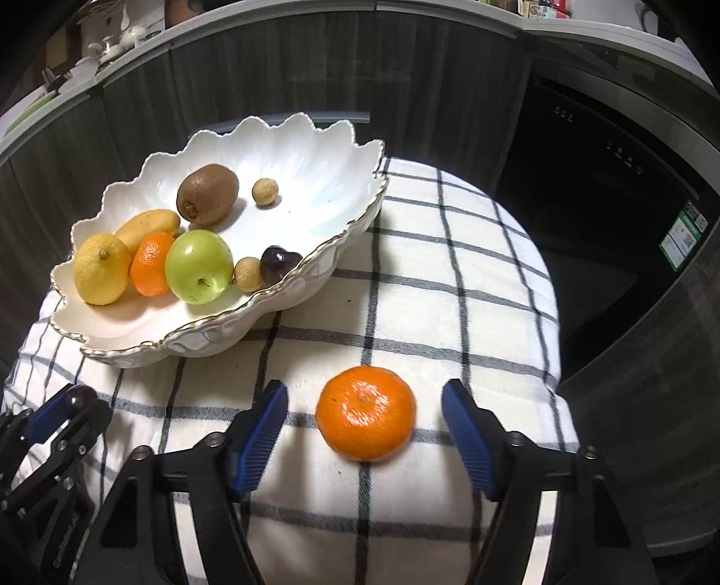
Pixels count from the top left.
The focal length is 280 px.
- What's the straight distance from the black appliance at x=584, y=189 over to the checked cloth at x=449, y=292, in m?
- 0.588 m.
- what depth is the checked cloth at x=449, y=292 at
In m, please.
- 0.191 m.
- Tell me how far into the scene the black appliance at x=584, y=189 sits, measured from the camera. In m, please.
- 0.448 m.
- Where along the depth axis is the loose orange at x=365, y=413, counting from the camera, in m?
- 0.109 m.
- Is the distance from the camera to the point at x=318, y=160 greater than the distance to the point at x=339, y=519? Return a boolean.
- True
